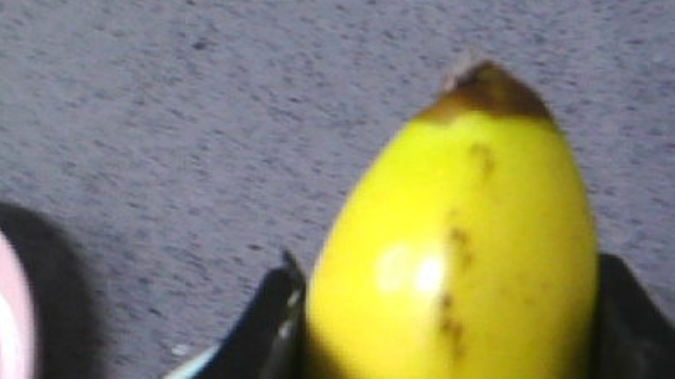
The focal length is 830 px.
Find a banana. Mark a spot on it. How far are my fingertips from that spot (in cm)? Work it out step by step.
Where the fingertips would meet: at (414, 322), depth: about 11.7 cm
Banana: at (454, 282), depth: about 8.3 cm
Ahead = object depth - fingertip depth = 8.3 - 11.7 = -3.4 cm
Right of the fingertips: about 0.4 cm
Down from the fingertips: about -1.3 cm
Total distance = sqrt(ahead^2 + right^2 + down^2) = sqrt((-3.4)^2 + 0.4^2 + (-1.3)^2) = 3.7 cm
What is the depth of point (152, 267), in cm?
34.4
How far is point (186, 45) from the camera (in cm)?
40.5
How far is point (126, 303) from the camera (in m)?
0.339
